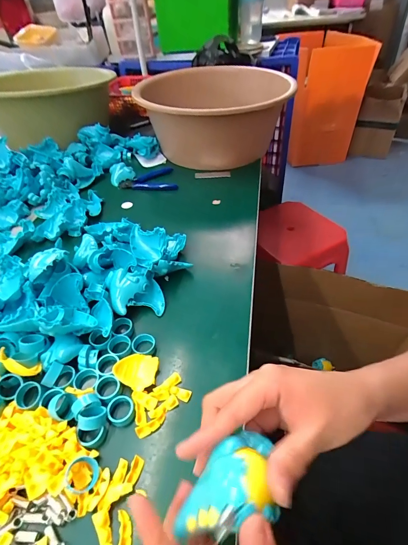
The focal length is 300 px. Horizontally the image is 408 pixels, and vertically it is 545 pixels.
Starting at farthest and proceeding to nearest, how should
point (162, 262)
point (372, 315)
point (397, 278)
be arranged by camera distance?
1. point (397, 278)
2. point (372, 315)
3. point (162, 262)

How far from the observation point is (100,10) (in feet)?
3.314

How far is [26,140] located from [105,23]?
626mm

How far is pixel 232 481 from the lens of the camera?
0.171 metres

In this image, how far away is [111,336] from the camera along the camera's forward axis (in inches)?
13.75

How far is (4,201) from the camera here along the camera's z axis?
55.4 cm

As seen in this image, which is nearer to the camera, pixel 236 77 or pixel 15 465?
pixel 15 465

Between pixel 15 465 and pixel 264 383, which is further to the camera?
pixel 15 465

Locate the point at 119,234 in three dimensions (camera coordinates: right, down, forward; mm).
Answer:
(-126, -56, 449)

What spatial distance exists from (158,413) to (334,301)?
0.609 metres

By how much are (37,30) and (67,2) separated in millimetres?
146

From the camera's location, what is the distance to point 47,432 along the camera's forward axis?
0.270m

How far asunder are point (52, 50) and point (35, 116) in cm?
56.5

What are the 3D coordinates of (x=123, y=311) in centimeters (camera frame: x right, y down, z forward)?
(-9.8, 4.7, 36.2)

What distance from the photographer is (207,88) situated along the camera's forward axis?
79.7 centimetres

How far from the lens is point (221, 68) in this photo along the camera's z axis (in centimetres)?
73.8

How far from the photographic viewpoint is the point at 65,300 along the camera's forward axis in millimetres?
388

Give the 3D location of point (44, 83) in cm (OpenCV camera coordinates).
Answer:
(-40.0, -47.3, 75.3)

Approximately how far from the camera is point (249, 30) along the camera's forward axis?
3.503 feet

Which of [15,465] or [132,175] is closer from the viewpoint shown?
[15,465]

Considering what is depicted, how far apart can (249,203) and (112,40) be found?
868mm

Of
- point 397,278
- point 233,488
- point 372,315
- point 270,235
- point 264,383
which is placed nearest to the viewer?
point 233,488

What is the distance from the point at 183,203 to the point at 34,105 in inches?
15.97
